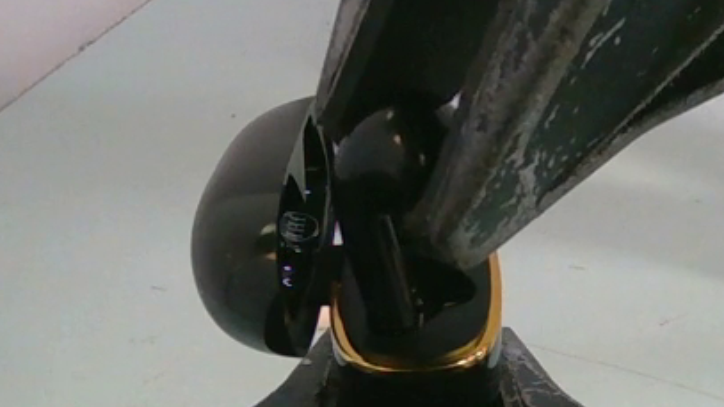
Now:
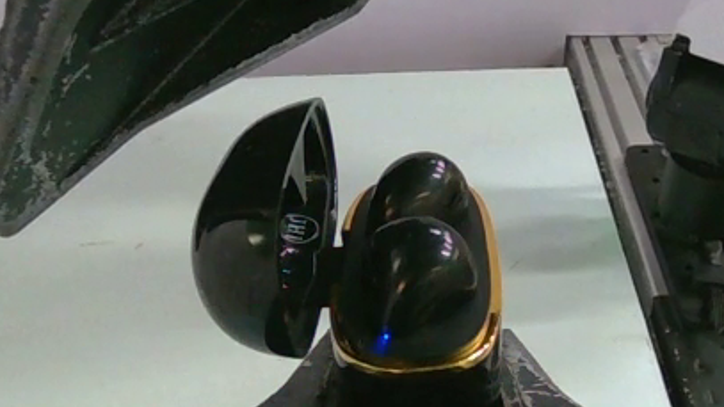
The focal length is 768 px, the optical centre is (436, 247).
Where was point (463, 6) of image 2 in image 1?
out of view
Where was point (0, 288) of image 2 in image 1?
hidden
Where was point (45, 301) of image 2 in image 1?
hidden
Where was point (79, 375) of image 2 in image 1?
hidden
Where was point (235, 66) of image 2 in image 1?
moved
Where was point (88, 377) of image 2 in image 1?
hidden
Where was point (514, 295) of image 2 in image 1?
out of view
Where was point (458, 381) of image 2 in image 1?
on the gripper
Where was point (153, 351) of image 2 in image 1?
hidden
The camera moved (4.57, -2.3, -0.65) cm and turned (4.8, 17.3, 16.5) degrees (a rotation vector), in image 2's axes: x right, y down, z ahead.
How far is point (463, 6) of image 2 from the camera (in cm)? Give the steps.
Match in image 1: out of view, so can't triangulate
Estimated depth ≈ 76.7 cm
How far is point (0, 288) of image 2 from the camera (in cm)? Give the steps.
Match in image 1: hidden, so can't triangulate
Estimated depth ≈ 53.3 cm
